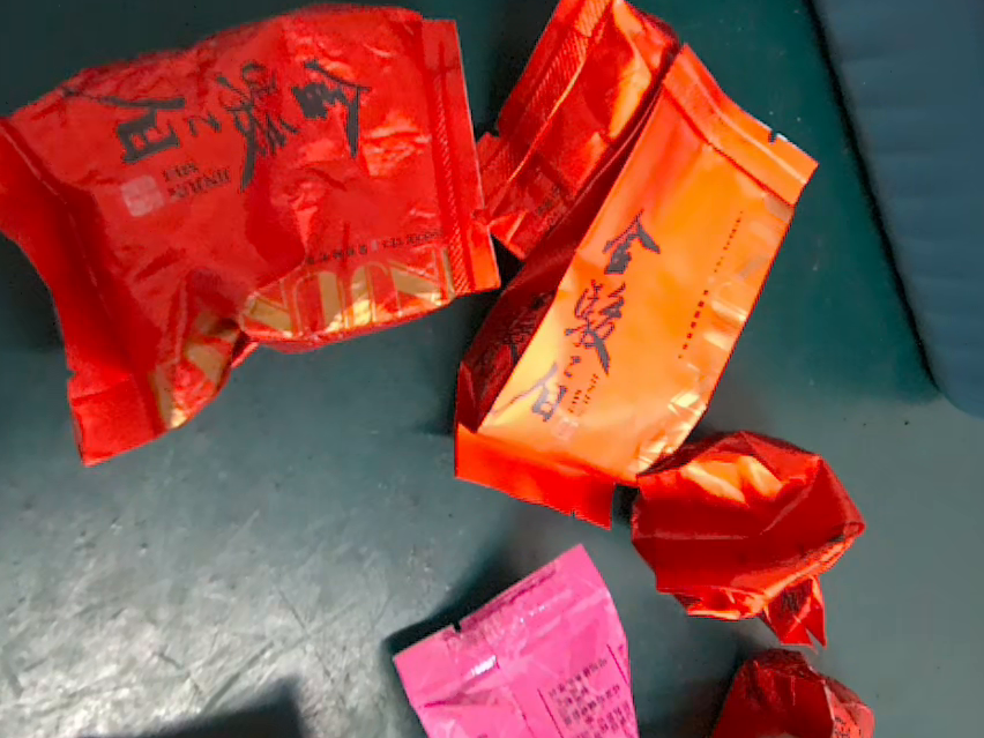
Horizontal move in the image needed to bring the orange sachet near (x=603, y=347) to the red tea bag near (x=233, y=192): left.
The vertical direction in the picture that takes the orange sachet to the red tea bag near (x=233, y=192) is up.
